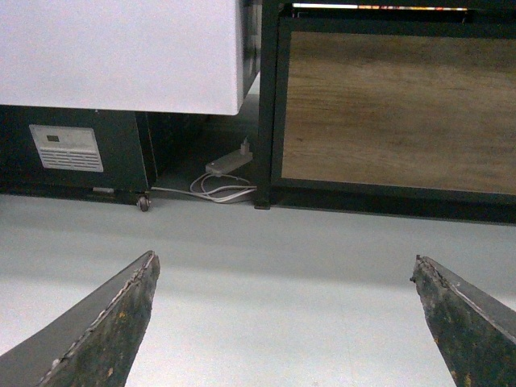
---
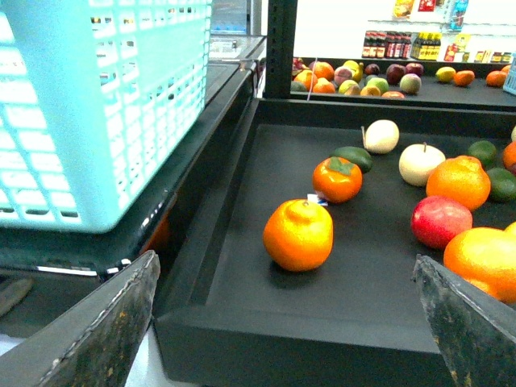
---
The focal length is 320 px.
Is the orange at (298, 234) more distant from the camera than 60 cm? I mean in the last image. nope
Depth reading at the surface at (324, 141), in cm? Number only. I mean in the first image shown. 89.1
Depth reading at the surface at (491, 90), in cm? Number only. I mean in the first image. 77.8
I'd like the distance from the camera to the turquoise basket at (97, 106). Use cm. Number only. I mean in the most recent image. 19.1
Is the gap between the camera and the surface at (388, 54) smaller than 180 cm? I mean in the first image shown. yep
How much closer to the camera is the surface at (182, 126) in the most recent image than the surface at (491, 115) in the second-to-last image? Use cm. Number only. 42.7
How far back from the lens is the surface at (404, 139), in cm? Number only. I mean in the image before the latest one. 86.4
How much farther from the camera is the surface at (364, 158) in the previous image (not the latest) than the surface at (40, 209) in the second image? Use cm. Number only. 68.1
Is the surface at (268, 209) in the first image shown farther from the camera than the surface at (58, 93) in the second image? yep
